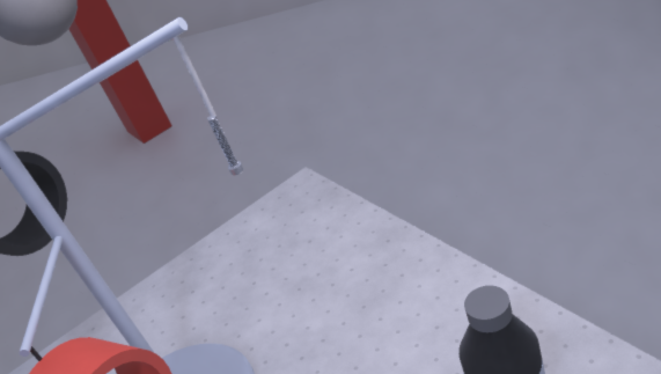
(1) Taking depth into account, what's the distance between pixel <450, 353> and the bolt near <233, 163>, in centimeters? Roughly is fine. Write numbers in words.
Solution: twenty-nine centimetres
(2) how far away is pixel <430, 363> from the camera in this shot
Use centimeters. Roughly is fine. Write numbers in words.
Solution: sixty-four centimetres
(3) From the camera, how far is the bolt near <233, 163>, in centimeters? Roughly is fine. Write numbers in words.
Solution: forty-nine centimetres
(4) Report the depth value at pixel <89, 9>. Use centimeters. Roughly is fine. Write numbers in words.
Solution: two hundred fifty-nine centimetres
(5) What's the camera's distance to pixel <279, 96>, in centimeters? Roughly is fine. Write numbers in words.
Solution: two hundred eighty-five centimetres
